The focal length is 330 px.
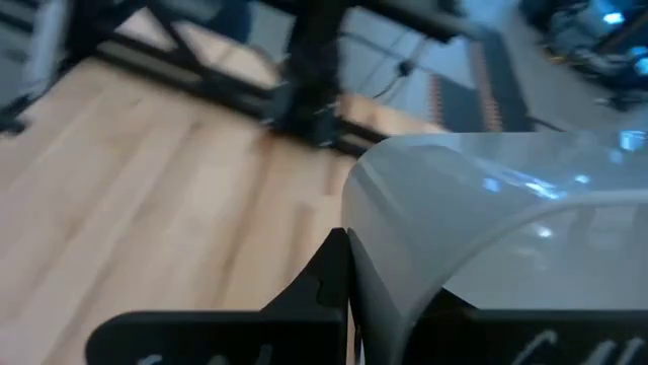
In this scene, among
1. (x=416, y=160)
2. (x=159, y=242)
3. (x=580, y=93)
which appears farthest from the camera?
(x=580, y=93)

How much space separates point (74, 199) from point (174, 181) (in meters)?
0.118

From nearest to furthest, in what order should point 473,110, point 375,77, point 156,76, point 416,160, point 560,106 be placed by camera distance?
point 416,160 < point 156,76 < point 375,77 < point 473,110 < point 560,106

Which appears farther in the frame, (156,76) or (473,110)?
(473,110)

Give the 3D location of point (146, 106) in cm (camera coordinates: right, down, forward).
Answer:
(-28.0, -12.5, 52.2)

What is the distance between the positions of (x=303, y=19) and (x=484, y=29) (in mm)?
4282

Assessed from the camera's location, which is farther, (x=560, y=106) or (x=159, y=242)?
(x=560, y=106)

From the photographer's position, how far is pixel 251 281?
0.424m

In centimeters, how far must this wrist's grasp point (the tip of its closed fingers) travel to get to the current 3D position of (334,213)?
42.0

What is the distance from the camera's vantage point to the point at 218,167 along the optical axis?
50.2cm

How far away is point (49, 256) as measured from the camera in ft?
1.191

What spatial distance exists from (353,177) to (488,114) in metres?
3.047

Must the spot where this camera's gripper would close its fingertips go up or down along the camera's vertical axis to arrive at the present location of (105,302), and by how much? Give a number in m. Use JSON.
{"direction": "down", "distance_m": 0.111}

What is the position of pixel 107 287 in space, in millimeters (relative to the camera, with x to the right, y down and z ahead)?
(-240, 115, 365)

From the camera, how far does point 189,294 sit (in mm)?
390

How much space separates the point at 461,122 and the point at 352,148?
220.0 centimetres

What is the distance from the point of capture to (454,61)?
3.107 metres

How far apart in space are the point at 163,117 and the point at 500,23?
4.915 m

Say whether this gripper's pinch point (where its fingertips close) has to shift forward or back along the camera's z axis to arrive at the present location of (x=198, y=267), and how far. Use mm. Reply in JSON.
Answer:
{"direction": "forward", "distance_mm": 302}

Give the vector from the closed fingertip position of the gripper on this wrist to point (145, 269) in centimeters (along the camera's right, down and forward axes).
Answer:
(-22.0, 8.2, 28.0)

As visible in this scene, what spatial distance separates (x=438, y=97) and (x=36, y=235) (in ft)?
8.803

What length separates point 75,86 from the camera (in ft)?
1.636

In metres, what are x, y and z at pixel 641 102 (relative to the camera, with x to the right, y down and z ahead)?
(3.855, -0.984, 3.902)

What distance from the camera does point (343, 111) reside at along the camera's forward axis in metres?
0.680

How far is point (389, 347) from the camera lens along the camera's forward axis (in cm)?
6.6

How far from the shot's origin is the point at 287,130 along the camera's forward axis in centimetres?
57.2

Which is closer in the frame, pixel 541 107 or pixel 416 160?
pixel 416 160
